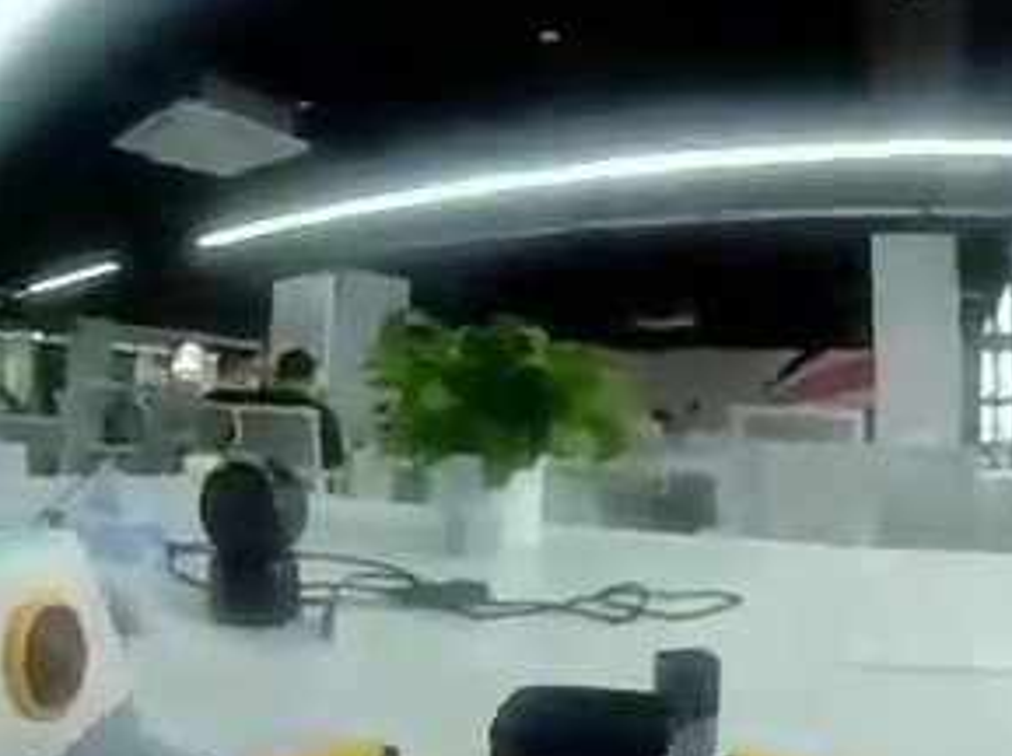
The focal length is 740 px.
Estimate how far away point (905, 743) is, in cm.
36.4
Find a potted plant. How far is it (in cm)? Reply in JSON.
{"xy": [488, 400], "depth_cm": 88.9}
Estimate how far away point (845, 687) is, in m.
0.469
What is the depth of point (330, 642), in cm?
52.4
